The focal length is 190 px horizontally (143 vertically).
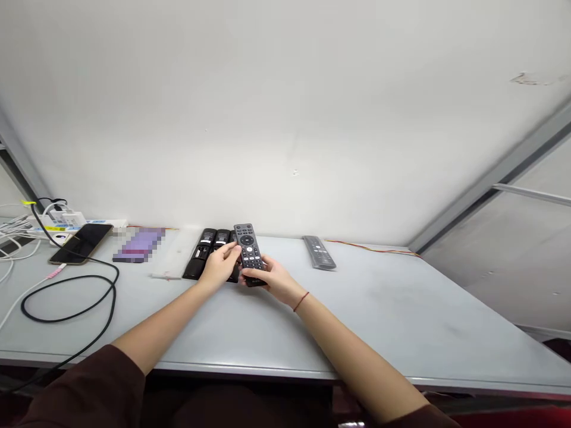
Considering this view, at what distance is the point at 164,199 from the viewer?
0.50m

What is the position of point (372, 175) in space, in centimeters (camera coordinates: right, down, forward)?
(27.3, -17.2, 74.6)

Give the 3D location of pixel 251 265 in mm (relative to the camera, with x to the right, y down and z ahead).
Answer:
(-68, 136, 375)

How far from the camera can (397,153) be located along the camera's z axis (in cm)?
77.9

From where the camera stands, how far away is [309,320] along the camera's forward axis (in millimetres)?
325

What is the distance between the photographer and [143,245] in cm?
42.2

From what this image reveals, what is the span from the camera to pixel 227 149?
1.830ft

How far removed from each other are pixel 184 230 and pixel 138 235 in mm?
132

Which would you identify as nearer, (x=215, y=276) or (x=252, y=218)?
(x=215, y=276)

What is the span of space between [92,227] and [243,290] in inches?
20.06

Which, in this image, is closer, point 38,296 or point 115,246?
point 38,296

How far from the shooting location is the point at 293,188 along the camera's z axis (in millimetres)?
644

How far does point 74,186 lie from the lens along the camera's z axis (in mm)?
383

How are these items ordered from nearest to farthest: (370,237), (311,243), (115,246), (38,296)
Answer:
1. (38,296)
2. (115,246)
3. (311,243)
4. (370,237)

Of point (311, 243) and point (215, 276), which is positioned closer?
point (215, 276)

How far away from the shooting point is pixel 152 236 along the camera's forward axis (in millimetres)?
459

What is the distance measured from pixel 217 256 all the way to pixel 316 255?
291 millimetres

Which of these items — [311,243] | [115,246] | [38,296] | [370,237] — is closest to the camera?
[38,296]

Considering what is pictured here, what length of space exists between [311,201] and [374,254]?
0.906 ft

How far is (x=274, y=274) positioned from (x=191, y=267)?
0.661ft

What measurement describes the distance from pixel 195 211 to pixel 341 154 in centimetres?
53.9

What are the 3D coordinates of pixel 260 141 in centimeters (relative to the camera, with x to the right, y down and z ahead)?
(-8.0, -30.2, 59.7)

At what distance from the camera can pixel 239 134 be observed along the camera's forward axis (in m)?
0.57
